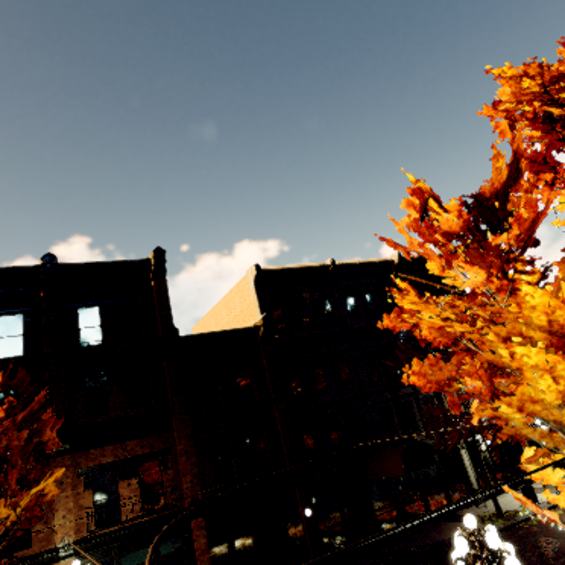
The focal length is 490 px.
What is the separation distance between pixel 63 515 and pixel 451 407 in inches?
635

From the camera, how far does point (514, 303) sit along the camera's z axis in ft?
29.3

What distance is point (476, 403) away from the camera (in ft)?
33.1

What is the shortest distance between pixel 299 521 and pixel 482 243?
59.4ft

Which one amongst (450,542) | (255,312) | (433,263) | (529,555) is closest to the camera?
(433,263)

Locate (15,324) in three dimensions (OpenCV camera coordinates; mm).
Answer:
(-11513, 1668, 20857)

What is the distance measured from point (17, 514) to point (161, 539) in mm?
6750

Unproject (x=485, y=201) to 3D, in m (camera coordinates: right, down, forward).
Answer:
(4.25, -1.78, 10.27)

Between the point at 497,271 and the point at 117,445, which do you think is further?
the point at 117,445

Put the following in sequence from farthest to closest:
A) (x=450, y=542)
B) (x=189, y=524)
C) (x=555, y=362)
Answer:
1. (x=450, y=542)
2. (x=189, y=524)
3. (x=555, y=362)

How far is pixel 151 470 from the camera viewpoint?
70.1 feet

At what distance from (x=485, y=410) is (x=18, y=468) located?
47.1 feet

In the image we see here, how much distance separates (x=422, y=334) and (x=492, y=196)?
3.36 meters

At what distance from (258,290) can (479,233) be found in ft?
57.1

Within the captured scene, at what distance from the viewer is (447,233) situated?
31.6 ft

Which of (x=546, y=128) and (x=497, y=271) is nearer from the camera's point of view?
(x=497, y=271)

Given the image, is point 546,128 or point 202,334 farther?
point 202,334

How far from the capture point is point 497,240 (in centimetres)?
864

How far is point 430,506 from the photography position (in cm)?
2725

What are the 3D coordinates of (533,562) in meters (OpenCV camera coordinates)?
(8.57, 9.42, 18.37)

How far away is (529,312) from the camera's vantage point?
8.63m

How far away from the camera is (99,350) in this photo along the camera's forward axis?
21.9 meters

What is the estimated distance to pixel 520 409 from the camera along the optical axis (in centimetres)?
910
